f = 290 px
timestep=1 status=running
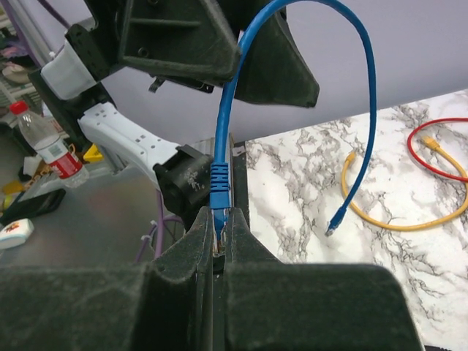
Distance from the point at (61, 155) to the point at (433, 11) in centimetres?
83.6 centimetres
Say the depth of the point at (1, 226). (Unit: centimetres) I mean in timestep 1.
64.7 centimetres
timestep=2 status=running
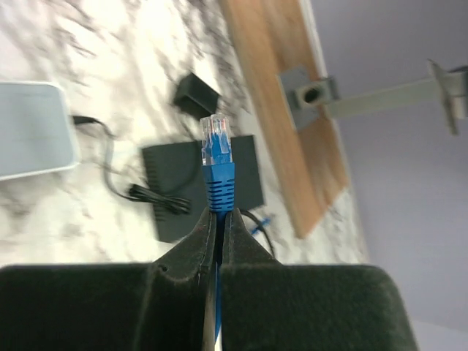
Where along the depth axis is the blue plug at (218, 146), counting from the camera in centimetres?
12.6 centimetres
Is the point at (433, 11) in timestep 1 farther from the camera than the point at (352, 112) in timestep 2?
yes
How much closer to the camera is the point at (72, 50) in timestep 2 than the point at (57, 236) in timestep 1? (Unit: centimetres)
33.4 centimetres
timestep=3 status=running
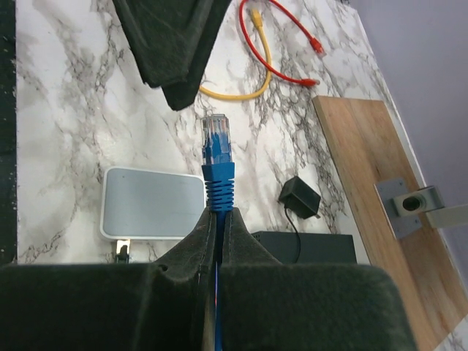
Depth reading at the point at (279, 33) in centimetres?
52.3 centimetres
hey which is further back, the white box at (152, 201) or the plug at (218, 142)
the white box
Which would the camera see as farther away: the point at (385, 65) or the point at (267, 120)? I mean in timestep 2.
the point at (385, 65)
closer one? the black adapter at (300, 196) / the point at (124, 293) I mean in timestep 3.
the point at (124, 293)
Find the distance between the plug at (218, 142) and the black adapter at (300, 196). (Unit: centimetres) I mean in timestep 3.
27.1 centimetres
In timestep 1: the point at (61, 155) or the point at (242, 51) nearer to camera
the point at (242, 51)
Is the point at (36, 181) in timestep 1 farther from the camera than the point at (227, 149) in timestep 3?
yes
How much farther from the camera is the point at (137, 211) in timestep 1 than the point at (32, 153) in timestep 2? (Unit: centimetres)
37.0 centimetres
